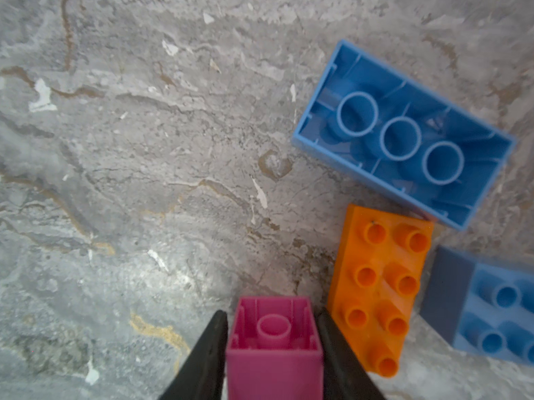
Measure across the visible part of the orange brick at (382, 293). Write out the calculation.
Real size ≈ 3.4 cm
Opposite edges: (331, 282), (414, 300)
Size in the image = sqrt((414 - 331)^2 + (300 - 282)^2) = 85 px
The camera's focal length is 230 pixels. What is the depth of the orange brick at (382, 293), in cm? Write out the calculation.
Depth = focal length * real size / size in the image = 230 * 3.4 / 85 = 9.2 cm
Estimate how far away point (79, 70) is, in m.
0.10
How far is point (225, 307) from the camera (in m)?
0.11
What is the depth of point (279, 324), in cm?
8.8
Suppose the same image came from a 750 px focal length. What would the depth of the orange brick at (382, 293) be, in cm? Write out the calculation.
Depth = focal length * real size / size in the image = 750 * 3.4 / 85 = 30.0 cm
